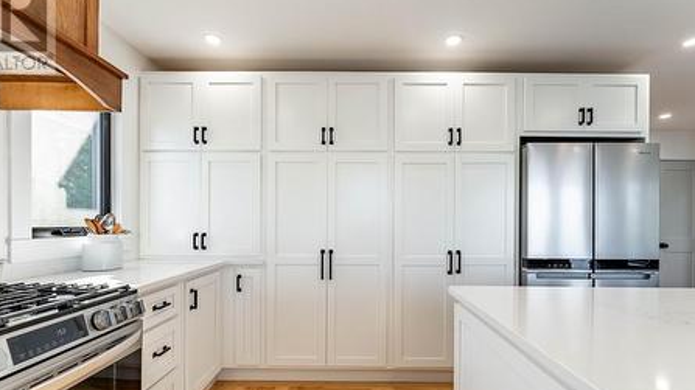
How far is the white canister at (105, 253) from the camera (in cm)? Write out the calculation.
Endpoints: (81, 253), (123, 253)
Real size ≈ 24.3 cm
Apparent size = 123 − 81 = 42 px
Focal length ≈ 410 px
Distance from the camera = focal length × real size / apparent size = 410 × 24.3 / 42 = 237.2 cm
